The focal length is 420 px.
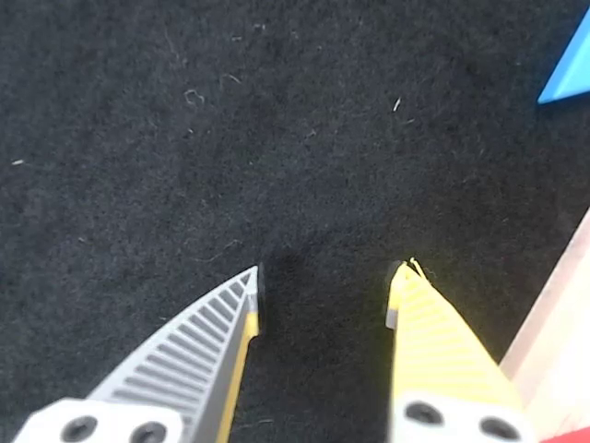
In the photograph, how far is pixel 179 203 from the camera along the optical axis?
0.128 meters

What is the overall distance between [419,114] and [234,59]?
59 mm

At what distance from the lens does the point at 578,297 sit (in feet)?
0.442

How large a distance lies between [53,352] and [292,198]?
0.087 m

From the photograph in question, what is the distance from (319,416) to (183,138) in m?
0.097

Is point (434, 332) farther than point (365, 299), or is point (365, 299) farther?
point (365, 299)

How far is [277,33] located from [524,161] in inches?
3.38

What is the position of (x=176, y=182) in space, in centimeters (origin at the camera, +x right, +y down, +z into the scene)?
(-3.3, -1.0, 12.7)

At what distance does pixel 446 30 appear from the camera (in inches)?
5.05

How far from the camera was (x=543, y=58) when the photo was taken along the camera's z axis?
130mm

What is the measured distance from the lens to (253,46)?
0.126 meters

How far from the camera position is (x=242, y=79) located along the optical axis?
12.6 cm

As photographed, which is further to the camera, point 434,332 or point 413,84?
point 413,84

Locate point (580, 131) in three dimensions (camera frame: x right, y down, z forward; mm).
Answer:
(93, -27, 132)

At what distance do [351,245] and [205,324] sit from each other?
0.179ft

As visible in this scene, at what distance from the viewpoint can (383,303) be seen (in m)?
0.132

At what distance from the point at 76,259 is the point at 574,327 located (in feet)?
0.520

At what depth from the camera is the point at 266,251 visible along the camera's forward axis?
130 mm

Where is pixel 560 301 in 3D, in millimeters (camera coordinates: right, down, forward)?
(88, 27, 135)

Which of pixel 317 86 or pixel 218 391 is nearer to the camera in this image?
pixel 218 391

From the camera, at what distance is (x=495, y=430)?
69 millimetres
